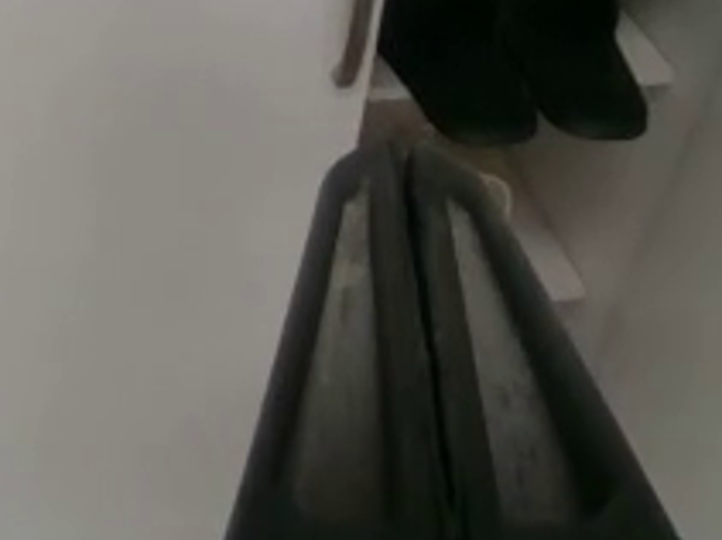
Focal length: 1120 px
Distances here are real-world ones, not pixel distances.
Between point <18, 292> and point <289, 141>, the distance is 18.7 cm.
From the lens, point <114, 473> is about 83.4 cm away.
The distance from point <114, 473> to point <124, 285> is 20.1 cm.
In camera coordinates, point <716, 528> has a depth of 88.6 cm.
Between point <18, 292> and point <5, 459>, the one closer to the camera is point <18, 292>.
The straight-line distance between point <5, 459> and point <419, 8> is 43.0 cm.
